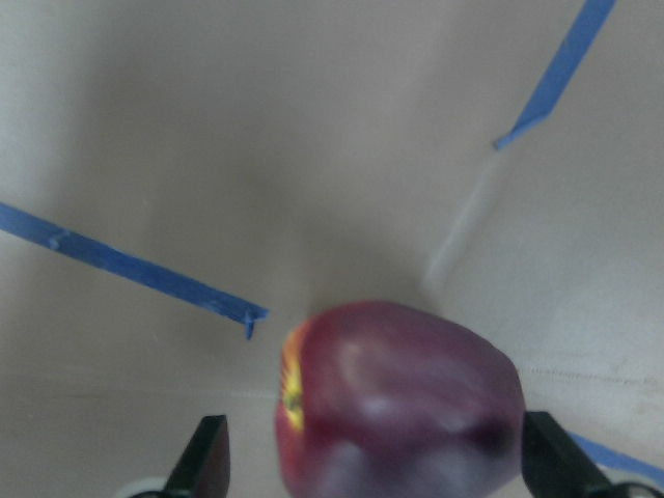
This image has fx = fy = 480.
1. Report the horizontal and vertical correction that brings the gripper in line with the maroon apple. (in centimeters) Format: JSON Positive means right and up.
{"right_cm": 0.8, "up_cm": 1.0}
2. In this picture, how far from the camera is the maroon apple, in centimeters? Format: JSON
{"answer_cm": 15.2}
